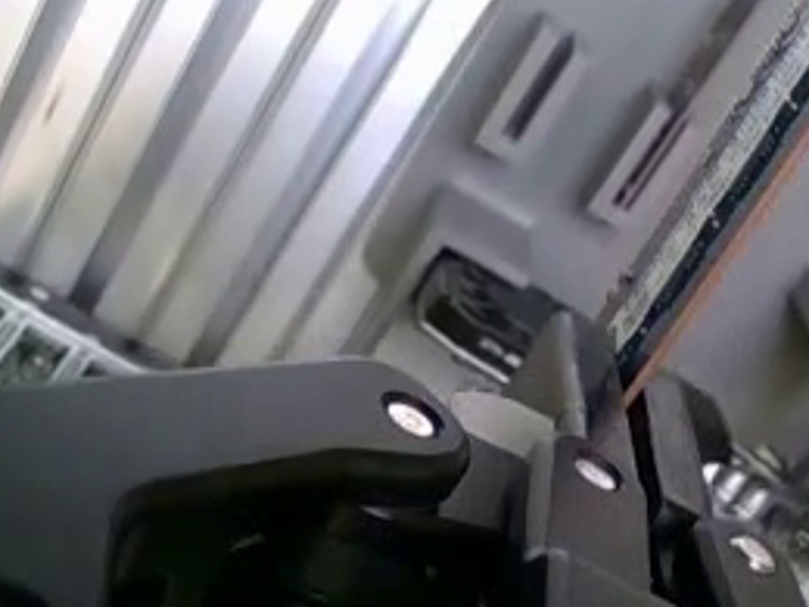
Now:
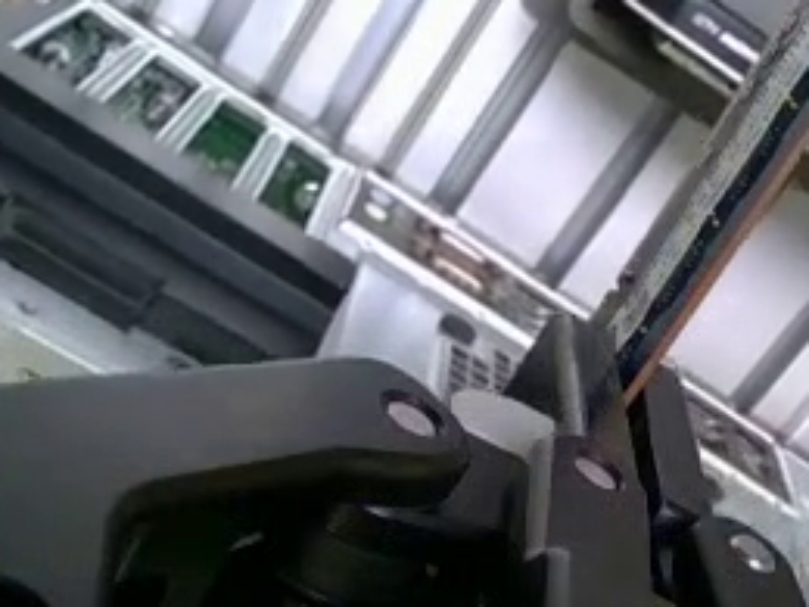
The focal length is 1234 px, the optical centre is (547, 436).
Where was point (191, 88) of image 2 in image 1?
[61, 352]
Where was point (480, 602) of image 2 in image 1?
on the gripper
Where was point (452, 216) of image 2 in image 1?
hidden
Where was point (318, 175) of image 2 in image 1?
hidden
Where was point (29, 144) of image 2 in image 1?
out of view
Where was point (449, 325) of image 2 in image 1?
hidden
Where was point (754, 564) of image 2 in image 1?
on the gripper
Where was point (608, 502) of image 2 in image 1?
on the gripper
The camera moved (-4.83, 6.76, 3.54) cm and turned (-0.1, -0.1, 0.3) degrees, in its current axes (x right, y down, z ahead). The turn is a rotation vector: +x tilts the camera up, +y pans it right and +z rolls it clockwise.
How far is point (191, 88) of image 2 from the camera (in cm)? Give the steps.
Match in image 1: (61, 352)
Lens distortion: small
Corrected for the turn = (61, 352) rotated by (0.1, 0.1, -0.3) degrees = (63, 352)
Parallax in y = 352 − 88 = 264 px
Pixels from centre = 352 − 436 = -84 px
Depth = (focal length × move down − pixels from centre × move ahead) / parallax = (1234 × 6.76 − (-84) × 3.54) / 264 = (8341.84 − (-297.36)) / 264 = 8639.2 / 264 = 32.7 cm
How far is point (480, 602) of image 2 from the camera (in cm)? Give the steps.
Match in image 1: it moves with the camera, so can't triangulate
Estimated depth ≈ 10.8 cm
